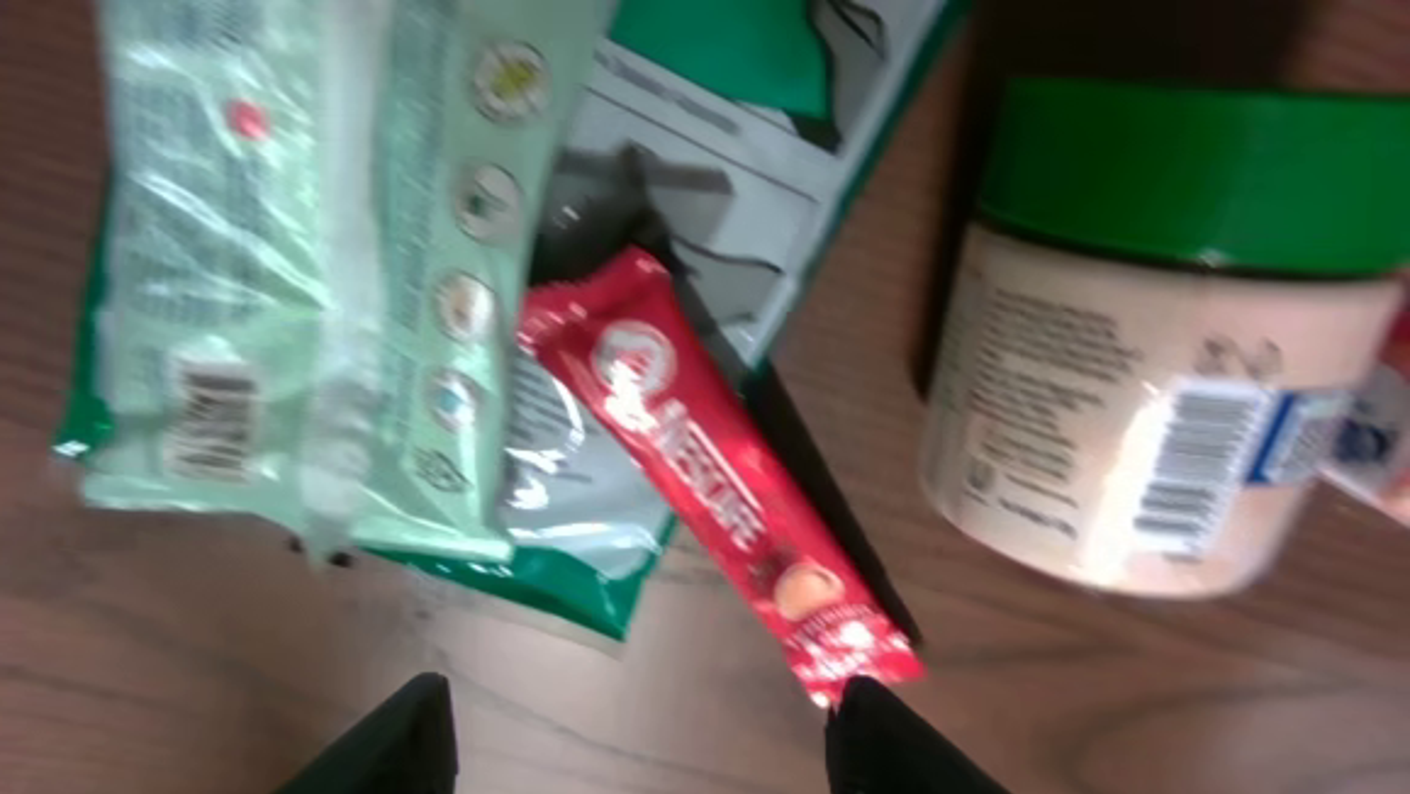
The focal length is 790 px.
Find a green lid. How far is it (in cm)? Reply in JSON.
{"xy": [1240, 181], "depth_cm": 11.4}
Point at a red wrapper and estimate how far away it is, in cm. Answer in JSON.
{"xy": [607, 332], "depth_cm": 15.3}
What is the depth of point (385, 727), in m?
0.079
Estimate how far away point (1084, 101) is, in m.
0.126
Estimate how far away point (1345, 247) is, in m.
0.116
